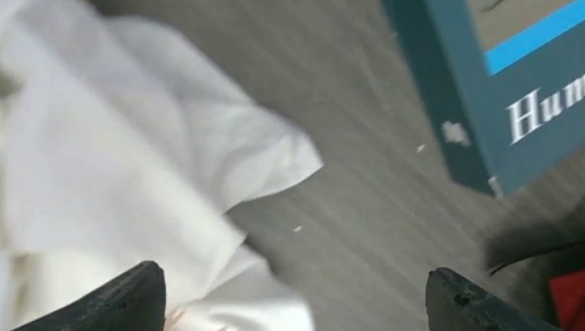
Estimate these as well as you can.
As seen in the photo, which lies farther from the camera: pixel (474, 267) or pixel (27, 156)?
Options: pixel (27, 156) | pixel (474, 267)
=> pixel (474, 267)
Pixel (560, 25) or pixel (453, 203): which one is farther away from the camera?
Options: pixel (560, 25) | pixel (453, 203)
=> pixel (453, 203)
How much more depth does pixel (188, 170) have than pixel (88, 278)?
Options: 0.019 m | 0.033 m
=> 0.033 m
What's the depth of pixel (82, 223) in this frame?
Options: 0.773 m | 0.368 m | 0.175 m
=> 0.175 m
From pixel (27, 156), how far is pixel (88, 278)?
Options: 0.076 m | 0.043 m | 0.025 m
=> 0.043 m
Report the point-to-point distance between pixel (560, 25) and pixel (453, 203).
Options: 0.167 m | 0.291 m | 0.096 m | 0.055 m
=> 0.096 m
